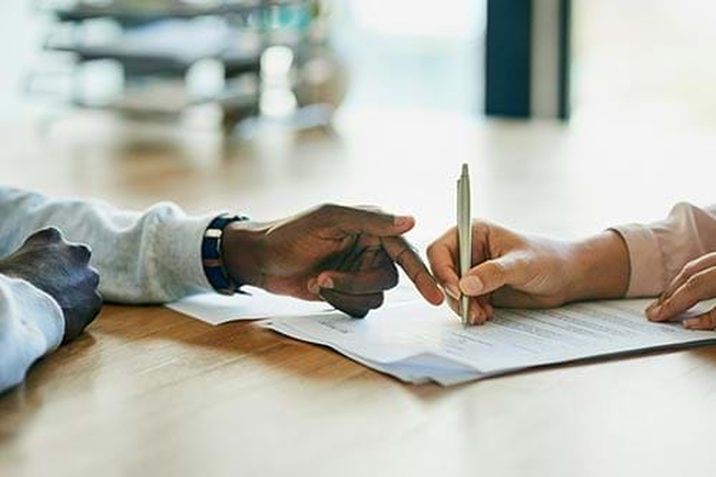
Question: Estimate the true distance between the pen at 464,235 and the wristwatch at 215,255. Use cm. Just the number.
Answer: 24.7

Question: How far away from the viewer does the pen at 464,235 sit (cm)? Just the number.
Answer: 175.9

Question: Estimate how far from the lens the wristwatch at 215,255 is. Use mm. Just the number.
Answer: 1878

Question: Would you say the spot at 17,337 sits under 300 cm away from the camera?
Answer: Yep

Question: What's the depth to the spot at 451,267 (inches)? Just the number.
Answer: 70.5

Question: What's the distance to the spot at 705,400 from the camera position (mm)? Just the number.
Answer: 1623

